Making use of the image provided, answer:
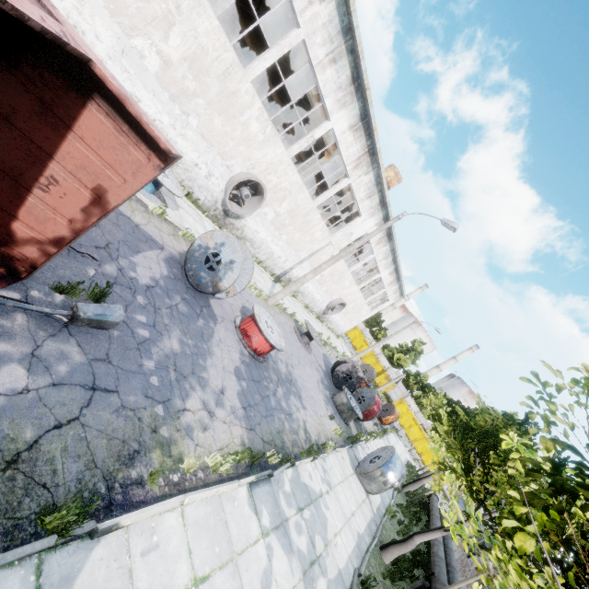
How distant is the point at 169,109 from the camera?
37.6ft

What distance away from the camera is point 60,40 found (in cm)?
251

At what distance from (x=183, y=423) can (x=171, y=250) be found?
19.4ft

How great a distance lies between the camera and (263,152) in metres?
14.5

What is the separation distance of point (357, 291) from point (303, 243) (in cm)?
1187

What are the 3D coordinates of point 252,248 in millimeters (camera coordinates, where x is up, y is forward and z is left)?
(3053, 19344, 2750)

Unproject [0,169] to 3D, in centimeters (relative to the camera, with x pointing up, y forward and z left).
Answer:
(148, 349, 349)

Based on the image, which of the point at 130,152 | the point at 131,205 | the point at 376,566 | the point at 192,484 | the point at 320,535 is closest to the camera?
the point at 130,152

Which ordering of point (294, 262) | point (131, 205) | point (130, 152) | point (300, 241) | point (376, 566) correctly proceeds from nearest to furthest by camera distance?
point (130, 152), point (131, 205), point (376, 566), point (300, 241), point (294, 262)

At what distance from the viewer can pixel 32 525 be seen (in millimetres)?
3047

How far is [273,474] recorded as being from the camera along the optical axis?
7.20 m

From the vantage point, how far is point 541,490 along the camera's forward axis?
7.41 feet

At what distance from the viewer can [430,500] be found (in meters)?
22.1

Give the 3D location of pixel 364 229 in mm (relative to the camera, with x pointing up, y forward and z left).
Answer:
(5047, 22906, -5476)

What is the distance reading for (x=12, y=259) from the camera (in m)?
4.17

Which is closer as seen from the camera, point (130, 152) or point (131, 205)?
point (130, 152)

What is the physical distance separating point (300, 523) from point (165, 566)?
4310mm

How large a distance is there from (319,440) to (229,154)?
13.2 metres

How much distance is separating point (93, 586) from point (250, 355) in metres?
7.37

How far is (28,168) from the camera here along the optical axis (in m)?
3.56

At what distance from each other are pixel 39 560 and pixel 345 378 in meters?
18.1

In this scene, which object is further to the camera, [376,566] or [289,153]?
[289,153]

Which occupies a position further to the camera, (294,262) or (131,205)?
(294,262)
